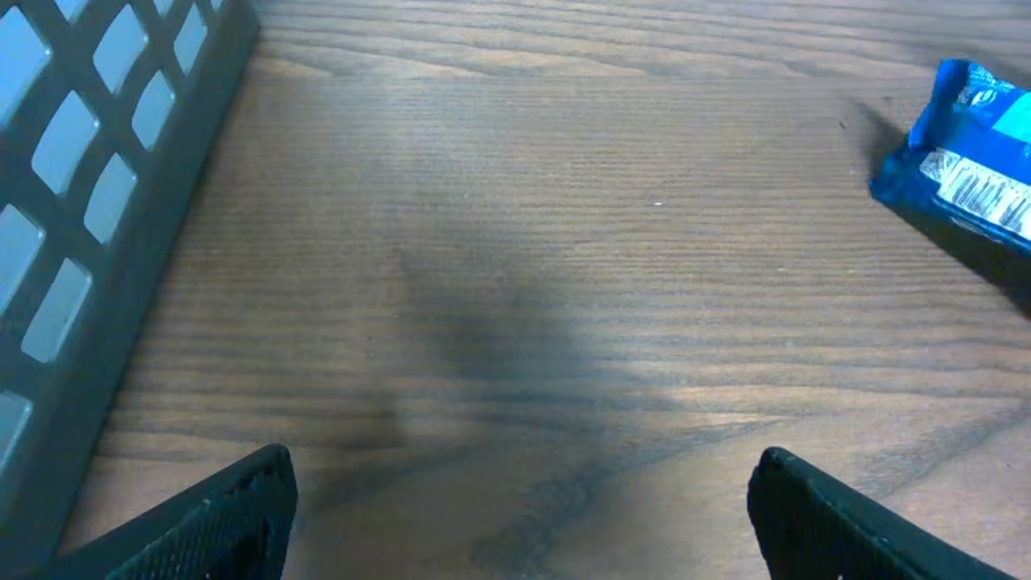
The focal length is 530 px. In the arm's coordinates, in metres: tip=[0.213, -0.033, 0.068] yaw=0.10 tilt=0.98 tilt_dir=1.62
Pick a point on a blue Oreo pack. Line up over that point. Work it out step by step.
Blue Oreo pack: pixel (957, 171)
Where the gripper would land: (495, 523)
Gap right in the picture ~ 0.192 m
Gap up in the picture ~ 0.139 m
Picture right, in the arm's axes = (cos(yaw), sin(yaw)) = (cos(0.10), sin(0.10)) = (0.995, 0.100)
Picture up, in the arm's axes = (-sin(yaw), cos(yaw)) = (-0.100, 0.995)
Move = gap right * picture right + gap up * picture up = 0.192 * (0.995, 0.100) + 0.139 * (-0.100, 0.995) = (0.177, 0.158) m
Target = tip + move = (0.213, -0.033) + (0.177, 0.158) = (0.390, 0.125) m
Length of the move = sqrt(0.177**2 + 0.158**2) = 0.237 m
Lined up before moving (within 0.02 m)? 0.237 >= 0.02, so no
